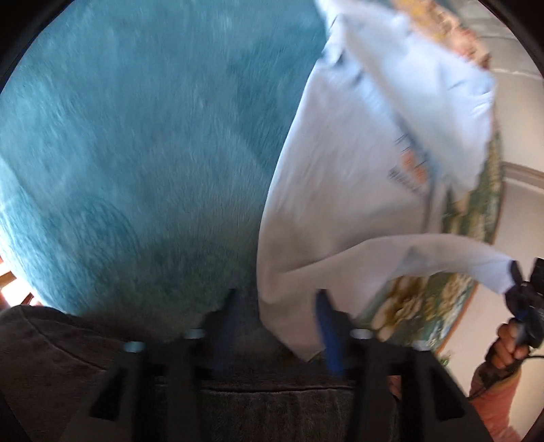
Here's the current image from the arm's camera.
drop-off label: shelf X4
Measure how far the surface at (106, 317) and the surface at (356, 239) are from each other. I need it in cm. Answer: 23.0 cm
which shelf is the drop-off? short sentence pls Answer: The drop-off is shelf X4.
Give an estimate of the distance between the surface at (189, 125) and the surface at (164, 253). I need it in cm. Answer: 8.6 cm
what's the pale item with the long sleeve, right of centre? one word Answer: Shirt
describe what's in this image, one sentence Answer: A pale long-sleeved shirt lies on a teal patterned bed cover, with one sleeve lifted toward a dark gripper at the right edge and blurry dark gripper fingers at the bottom.
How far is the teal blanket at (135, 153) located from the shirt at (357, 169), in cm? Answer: 17.6 cm
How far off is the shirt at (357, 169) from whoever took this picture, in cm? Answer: 17.0 cm
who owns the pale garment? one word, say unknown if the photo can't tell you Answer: Unknown
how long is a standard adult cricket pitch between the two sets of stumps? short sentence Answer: A cricket pitch is 22 yards long, about 20.12 m.
